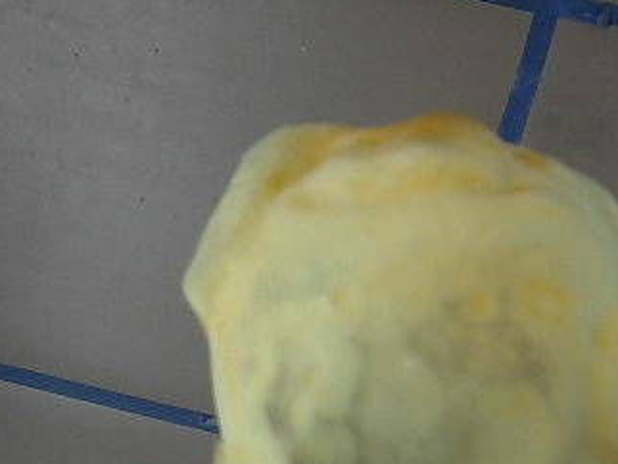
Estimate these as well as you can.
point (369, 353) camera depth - 11.3 cm
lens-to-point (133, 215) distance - 42.7 cm
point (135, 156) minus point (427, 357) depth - 30.6 cm
